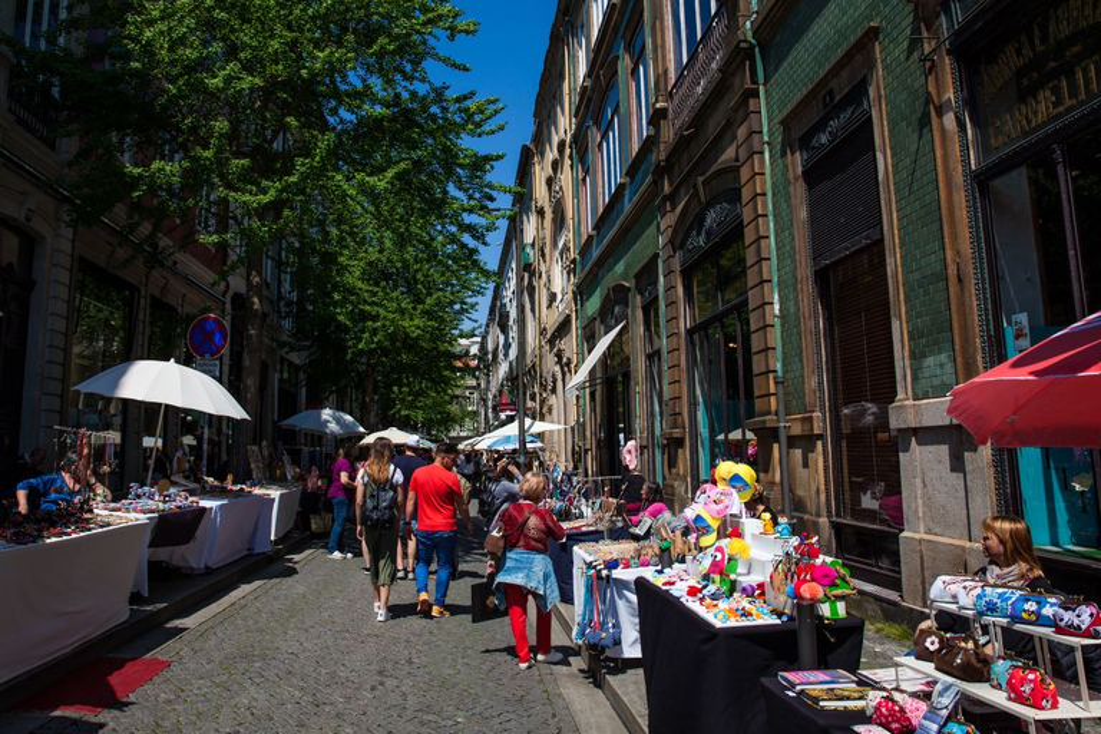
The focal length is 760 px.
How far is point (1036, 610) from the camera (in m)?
2.924
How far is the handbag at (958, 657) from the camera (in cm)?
280.9
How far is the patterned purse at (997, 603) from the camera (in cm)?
308.6
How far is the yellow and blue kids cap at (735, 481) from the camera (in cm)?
539.5
